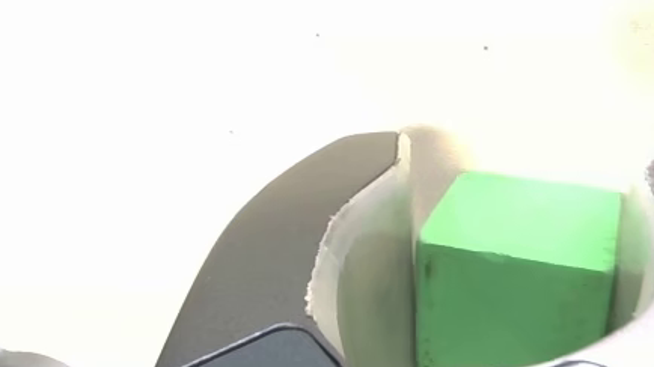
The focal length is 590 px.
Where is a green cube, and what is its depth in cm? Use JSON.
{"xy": [516, 253], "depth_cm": 11.0}
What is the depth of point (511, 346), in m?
0.12
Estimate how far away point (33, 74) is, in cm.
19.1
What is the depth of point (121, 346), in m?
0.24
